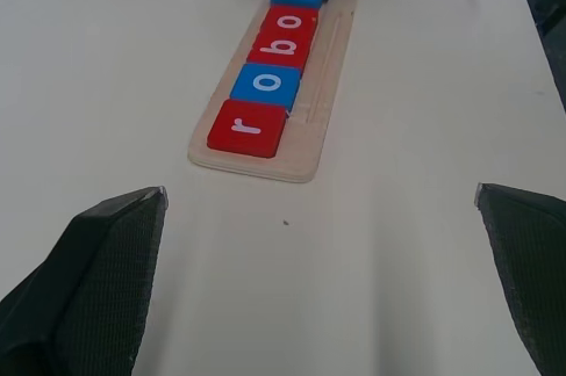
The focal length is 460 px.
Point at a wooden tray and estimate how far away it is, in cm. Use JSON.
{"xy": [313, 99], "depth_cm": 25.1}
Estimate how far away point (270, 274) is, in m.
0.186
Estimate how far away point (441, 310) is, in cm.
17.6
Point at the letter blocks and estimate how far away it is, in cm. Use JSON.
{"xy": [274, 70], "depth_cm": 25.9}
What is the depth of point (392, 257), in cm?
19.1
